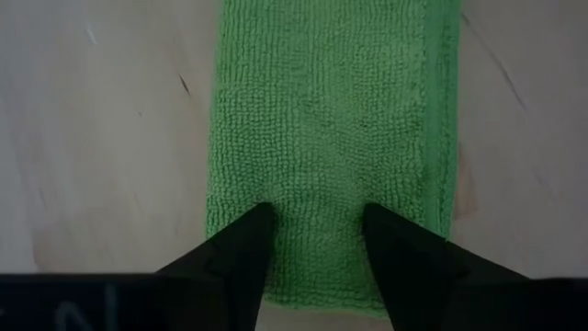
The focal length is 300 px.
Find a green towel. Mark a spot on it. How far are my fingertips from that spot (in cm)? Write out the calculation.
Where the fingertips would meet: at (323, 220), depth ≈ 11.0 cm
Green towel: at (333, 134), depth ≈ 10.9 cm
Ahead = object depth - fingertip depth = 10.9 - 11.0 = -0.1 cm
Right of the fingertips ≈ 0.4 cm
Down from the fingertips ≈ -3.1 cm
Total distance = √(ahead² + right² + down²) = √((-0.1)² + 0.4² + (-3.1)²) = 3.1 cm
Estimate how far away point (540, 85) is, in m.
0.116
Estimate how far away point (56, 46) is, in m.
0.138
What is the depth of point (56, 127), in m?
0.132
